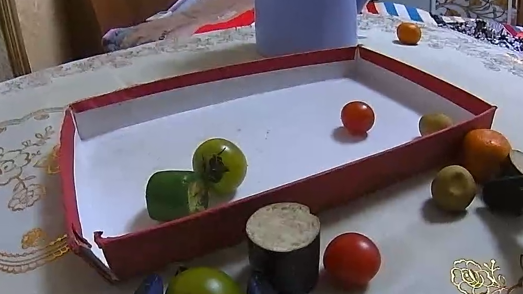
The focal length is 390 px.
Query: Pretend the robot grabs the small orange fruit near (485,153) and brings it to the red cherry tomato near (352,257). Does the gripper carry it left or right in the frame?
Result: left
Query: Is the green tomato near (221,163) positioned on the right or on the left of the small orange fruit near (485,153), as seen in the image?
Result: left
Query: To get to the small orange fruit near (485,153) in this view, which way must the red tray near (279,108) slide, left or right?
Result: right
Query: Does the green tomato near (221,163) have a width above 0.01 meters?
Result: Yes
